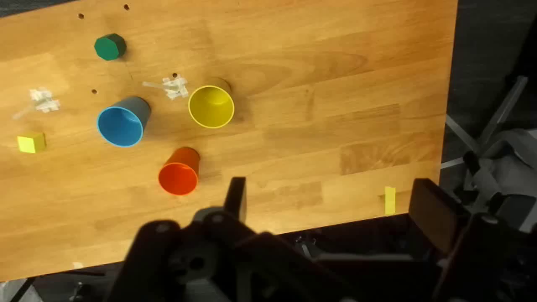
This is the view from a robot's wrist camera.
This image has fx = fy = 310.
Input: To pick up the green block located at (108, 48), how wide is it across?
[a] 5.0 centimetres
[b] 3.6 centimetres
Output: a
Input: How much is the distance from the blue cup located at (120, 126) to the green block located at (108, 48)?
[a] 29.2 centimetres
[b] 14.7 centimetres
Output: b
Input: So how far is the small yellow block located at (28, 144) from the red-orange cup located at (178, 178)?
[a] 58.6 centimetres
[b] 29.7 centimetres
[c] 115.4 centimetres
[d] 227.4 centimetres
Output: b
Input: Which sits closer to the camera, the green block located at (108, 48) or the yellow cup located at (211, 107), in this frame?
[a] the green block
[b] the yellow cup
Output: a
